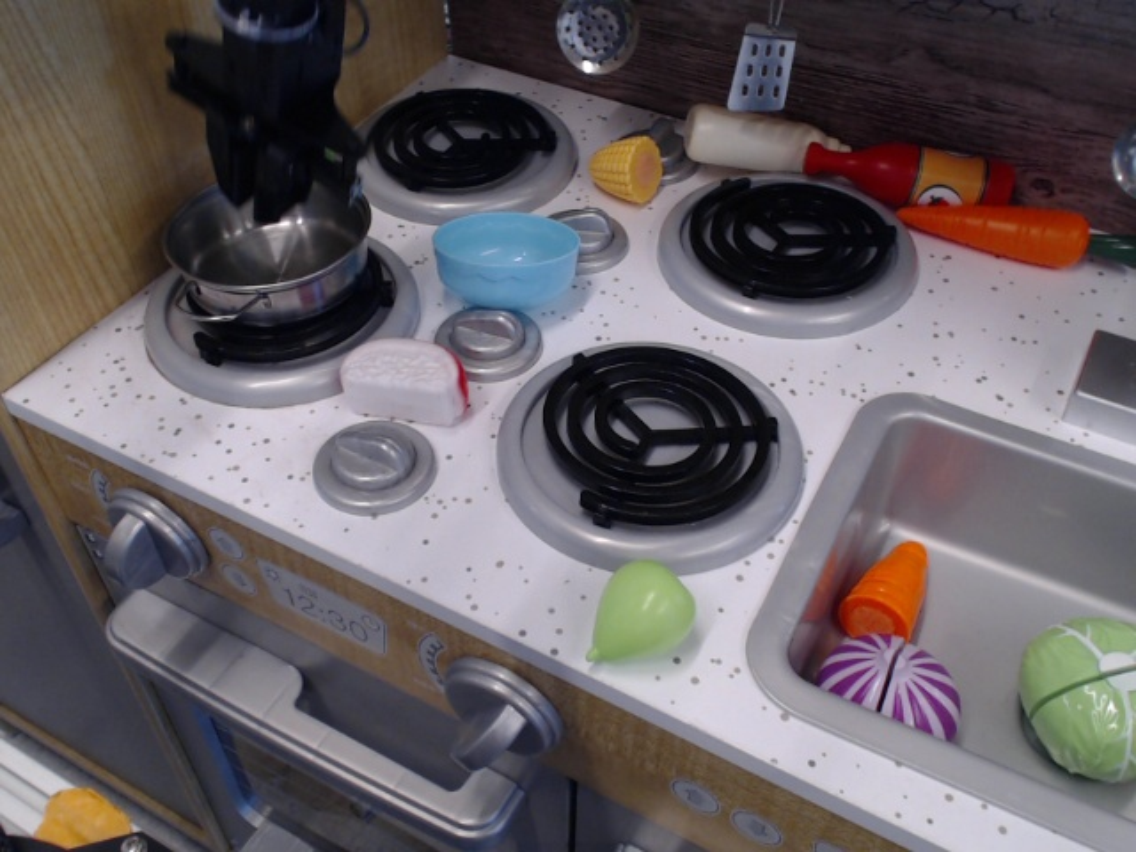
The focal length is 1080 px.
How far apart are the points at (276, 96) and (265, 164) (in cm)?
3.7
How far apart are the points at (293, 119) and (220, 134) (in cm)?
3.8
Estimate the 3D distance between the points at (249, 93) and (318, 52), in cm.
3.4
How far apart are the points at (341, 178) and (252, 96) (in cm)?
4.9
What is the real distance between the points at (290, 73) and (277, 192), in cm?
5.9
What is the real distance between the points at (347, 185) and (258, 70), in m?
0.060
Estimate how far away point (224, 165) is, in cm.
49.3
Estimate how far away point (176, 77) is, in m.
0.483
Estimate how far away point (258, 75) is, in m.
0.443
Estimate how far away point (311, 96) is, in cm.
47.2
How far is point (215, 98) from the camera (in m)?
0.483
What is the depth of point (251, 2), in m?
0.417
